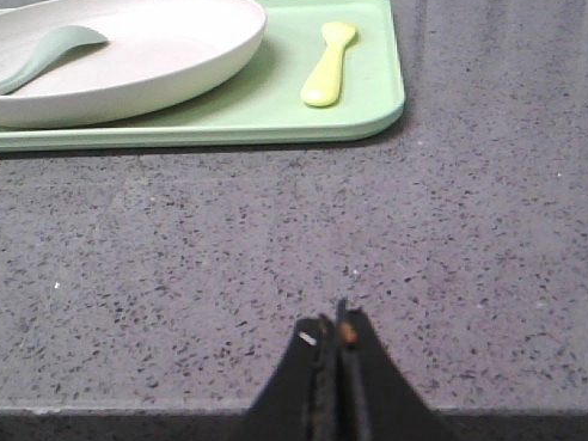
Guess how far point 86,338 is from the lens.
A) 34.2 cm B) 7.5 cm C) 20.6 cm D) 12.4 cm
C)
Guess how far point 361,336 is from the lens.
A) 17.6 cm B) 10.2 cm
B)
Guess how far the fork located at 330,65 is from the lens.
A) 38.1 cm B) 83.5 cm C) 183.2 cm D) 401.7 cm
A)
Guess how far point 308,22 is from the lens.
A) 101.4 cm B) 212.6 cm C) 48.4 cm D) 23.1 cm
C)
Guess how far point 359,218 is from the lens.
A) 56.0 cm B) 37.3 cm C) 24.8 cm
C)
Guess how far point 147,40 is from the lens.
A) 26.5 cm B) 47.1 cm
B)
